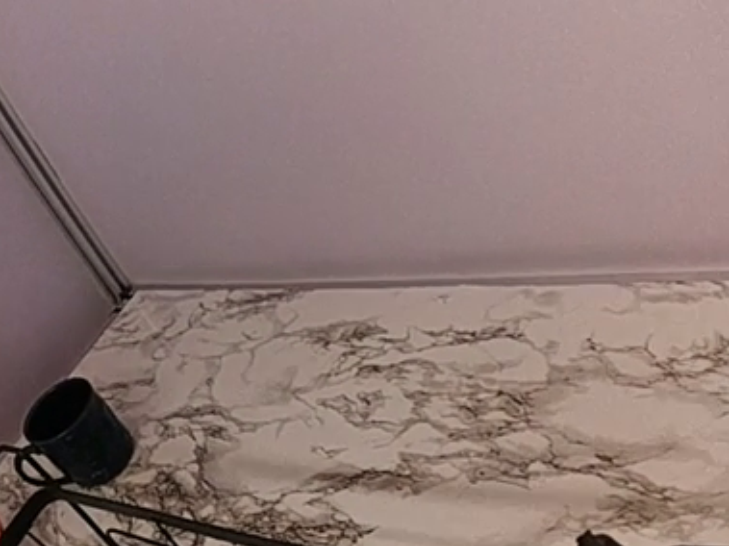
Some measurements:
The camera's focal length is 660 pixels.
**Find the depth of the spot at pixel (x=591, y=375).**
0.528 meters

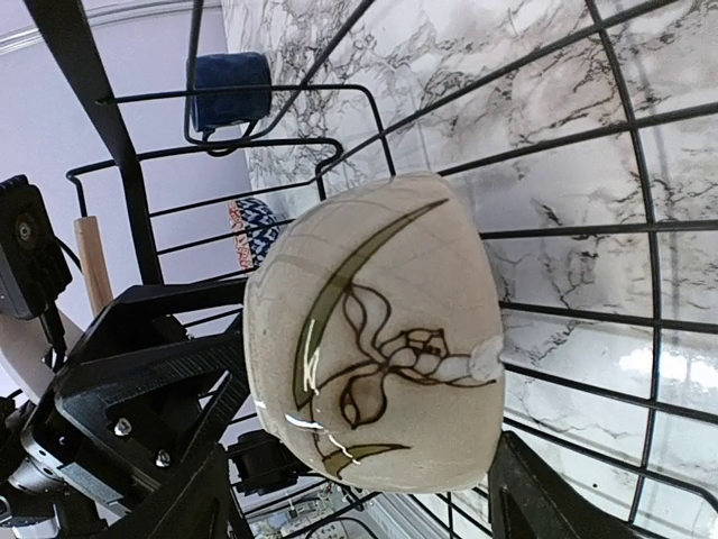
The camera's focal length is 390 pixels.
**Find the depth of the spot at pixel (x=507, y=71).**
0.128 meters

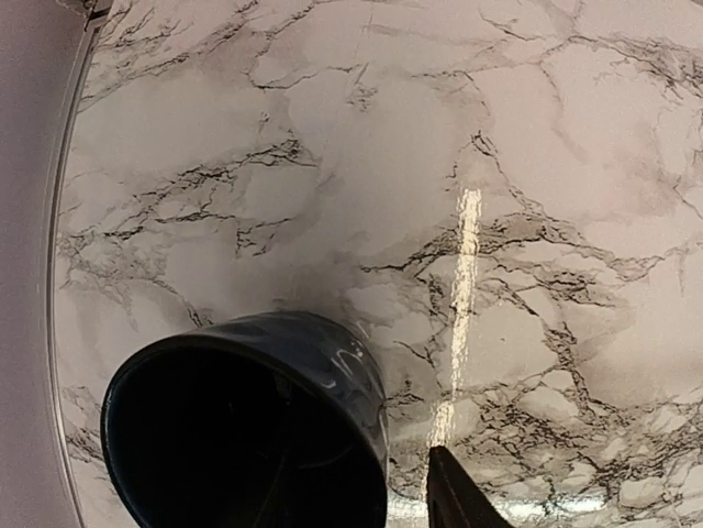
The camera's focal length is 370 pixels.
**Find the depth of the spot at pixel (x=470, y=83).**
0.159 meters

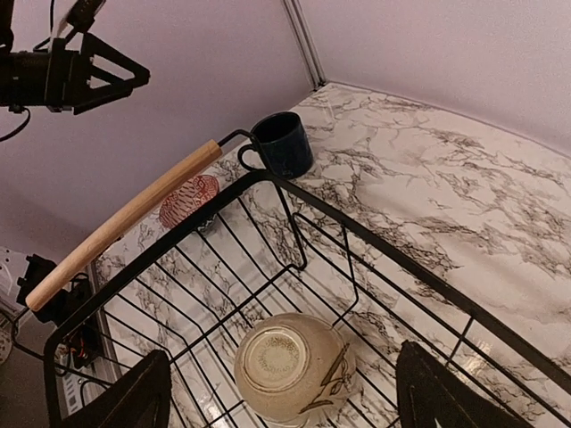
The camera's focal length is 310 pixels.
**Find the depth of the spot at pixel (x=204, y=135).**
0.693 meters

